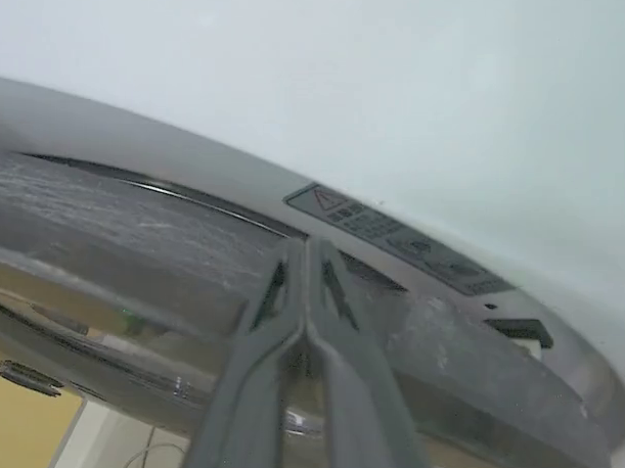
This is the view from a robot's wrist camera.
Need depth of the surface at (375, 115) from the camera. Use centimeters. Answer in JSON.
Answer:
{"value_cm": 10.8}
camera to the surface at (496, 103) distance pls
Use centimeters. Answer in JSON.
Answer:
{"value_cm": 9.9}
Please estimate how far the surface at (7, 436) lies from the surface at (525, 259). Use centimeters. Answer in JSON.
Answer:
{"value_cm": 122.6}
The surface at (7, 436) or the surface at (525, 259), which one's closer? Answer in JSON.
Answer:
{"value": "surface at (525, 259)"}
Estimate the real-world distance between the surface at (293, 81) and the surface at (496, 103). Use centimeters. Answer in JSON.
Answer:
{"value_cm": 4.2}
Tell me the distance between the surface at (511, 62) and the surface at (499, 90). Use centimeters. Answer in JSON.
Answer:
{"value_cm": 0.6}
